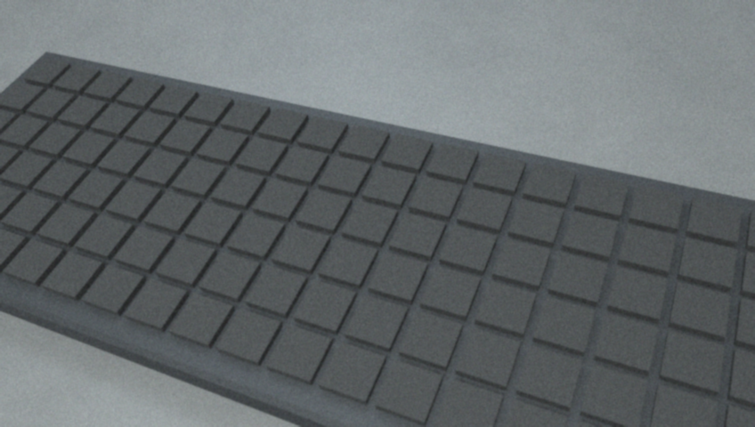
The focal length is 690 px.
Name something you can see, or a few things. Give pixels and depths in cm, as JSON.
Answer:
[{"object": "keyboard", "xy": [367, 261], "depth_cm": 24.1}]

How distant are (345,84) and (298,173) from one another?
0.08 metres

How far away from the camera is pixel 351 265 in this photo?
24.1 centimetres

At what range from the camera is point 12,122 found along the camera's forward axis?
0.32m

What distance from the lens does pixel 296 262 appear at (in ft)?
0.80

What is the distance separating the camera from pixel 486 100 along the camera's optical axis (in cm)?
31.3

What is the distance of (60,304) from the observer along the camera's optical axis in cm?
24.7

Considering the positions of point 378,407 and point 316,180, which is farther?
point 316,180

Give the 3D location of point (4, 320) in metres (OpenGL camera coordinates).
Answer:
(-0.142, -0.041, -0.263)

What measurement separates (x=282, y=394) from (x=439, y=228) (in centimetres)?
8.0

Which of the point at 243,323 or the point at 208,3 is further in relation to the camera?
the point at 208,3

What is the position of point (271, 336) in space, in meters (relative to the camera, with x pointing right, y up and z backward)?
(-0.035, -0.040, -0.226)

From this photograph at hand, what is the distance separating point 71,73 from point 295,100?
0.360ft

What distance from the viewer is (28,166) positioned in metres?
0.29

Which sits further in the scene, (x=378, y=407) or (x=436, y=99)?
(x=436, y=99)

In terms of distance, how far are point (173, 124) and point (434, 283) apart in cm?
14.5

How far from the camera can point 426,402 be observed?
0.20 m

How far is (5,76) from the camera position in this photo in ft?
1.20
